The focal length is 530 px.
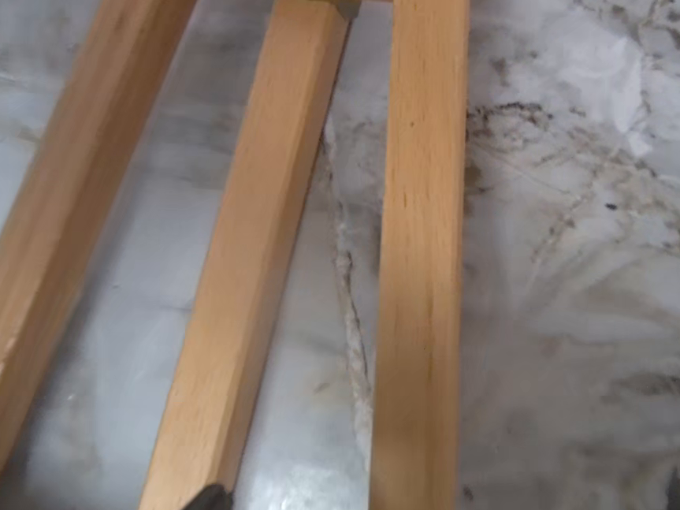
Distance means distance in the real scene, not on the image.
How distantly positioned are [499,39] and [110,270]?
0.452 ft

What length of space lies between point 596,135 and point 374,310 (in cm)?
8.0

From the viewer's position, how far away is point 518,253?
14.4 cm

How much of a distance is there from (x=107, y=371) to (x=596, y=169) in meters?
0.155

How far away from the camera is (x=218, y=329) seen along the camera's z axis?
153 millimetres

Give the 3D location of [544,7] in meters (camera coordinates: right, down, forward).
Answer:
(0.063, -0.071, 0.149)

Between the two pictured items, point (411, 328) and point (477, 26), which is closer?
point (411, 328)

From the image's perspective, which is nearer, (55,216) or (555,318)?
(555,318)

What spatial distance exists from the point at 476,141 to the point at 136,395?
0.401 feet

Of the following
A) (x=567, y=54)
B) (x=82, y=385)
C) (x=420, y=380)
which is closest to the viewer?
(x=420, y=380)

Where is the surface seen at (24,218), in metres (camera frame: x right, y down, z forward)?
(-0.082, -0.010, 0.164)

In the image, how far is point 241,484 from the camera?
0.162 metres

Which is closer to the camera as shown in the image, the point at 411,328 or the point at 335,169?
the point at 411,328

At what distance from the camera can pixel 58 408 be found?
18.4cm

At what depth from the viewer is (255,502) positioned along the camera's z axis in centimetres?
16.0

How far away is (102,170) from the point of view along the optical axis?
0.163 metres

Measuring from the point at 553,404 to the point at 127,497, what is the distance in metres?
0.123

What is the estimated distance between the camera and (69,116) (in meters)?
0.162

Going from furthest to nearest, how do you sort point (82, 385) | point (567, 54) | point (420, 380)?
point (82, 385) > point (567, 54) > point (420, 380)

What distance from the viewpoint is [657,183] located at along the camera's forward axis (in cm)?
13.3

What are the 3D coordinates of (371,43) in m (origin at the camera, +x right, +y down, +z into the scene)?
(0.011, -0.063, 0.167)

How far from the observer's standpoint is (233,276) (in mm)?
154

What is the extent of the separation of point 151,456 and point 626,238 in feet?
0.451
